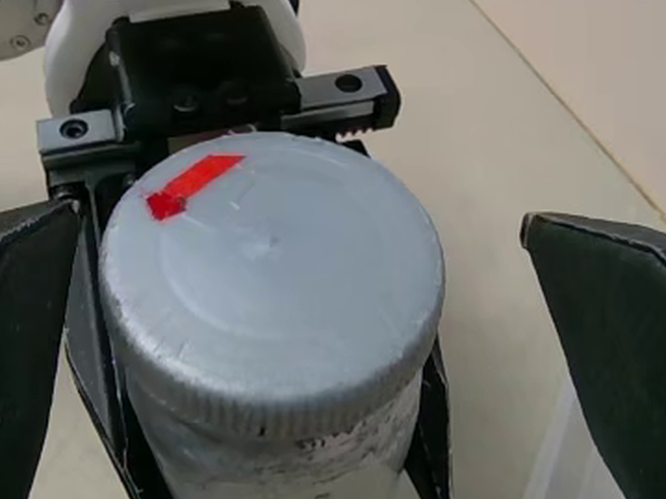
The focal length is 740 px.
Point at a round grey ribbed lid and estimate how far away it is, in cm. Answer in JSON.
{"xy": [275, 308], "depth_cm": 9.5}
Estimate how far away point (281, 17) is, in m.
0.169
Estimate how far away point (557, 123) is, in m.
0.422
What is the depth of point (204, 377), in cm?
8.7
